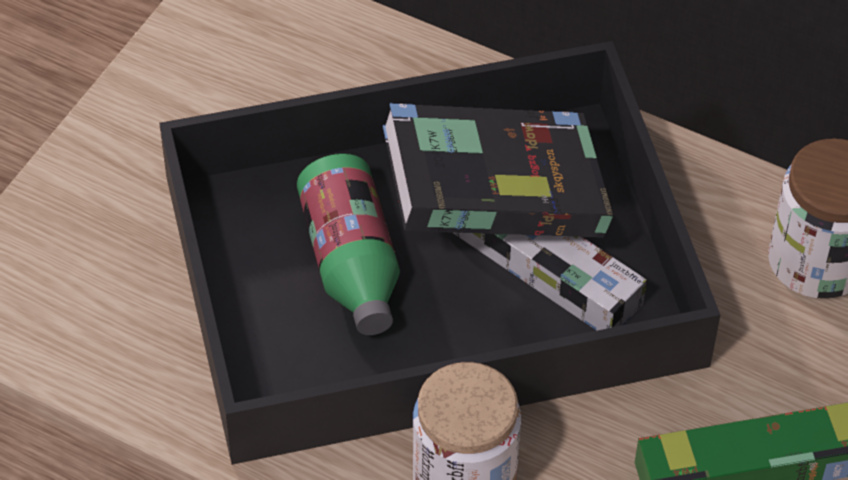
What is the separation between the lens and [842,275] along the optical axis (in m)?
1.874

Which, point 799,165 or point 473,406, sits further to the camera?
point 799,165

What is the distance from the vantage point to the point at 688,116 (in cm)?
239.7

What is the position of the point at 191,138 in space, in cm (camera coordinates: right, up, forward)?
(-19.8, 8.6, 193.0)

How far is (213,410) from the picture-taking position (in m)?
1.833

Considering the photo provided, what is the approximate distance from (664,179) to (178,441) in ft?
1.493

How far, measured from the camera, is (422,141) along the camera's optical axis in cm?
185.6

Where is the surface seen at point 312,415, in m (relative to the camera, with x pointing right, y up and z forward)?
(-0.087, -0.137, 1.774)

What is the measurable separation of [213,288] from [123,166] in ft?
0.521

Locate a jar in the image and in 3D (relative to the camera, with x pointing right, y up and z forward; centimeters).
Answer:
[466, 425], at (3.2, -13.9, 169.4)

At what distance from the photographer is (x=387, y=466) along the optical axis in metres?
1.803

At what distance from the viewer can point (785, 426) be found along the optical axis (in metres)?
1.783

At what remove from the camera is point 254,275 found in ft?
6.269

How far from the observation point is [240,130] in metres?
1.938

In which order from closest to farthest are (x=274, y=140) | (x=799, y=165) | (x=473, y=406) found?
(x=473, y=406)
(x=799, y=165)
(x=274, y=140)

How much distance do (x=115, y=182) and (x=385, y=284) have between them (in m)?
0.280

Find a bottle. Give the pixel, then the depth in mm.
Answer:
(350, 238), 1856 mm

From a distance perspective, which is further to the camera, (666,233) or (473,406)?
(666,233)

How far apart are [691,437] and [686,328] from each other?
0.293 feet
